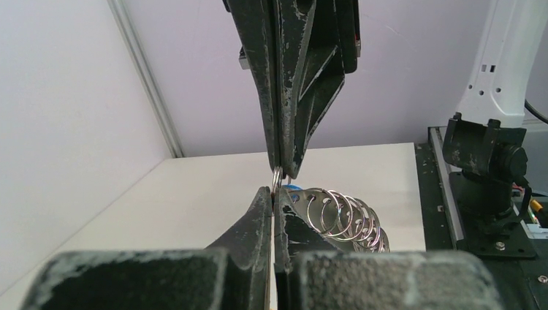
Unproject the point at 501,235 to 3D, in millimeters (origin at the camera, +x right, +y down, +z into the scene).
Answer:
(297, 105, 403)

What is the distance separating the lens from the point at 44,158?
0.64m

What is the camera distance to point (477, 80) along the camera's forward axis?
384 mm

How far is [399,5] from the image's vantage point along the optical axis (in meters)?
0.64

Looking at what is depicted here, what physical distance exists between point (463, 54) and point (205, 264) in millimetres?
773

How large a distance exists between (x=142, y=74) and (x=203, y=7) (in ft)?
0.87

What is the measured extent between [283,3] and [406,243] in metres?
0.41

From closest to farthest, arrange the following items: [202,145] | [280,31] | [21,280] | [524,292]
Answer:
[280,31] → [524,292] → [21,280] → [202,145]

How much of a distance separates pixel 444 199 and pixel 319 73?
44.0 cm

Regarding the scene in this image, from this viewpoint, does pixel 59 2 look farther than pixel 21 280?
Yes

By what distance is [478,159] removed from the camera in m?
0.39

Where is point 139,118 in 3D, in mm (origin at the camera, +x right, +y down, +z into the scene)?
(-374, -102, 878)

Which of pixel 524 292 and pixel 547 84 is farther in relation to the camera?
pixel 547 84

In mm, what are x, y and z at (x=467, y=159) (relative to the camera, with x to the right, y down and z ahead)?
(249, 6, 398)

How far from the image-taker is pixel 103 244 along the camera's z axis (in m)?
0.64

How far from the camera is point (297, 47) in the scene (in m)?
0.14

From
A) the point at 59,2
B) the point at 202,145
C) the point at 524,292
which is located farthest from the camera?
the point at 202,145

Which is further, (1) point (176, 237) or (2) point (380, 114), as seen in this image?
(2) point (380, 114)

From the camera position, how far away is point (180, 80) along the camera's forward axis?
88.3 cm

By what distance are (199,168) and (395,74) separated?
540 millimetres

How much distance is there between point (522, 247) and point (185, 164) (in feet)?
2.48

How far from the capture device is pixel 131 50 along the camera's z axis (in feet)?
2.81

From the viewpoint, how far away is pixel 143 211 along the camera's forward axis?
0.70 m
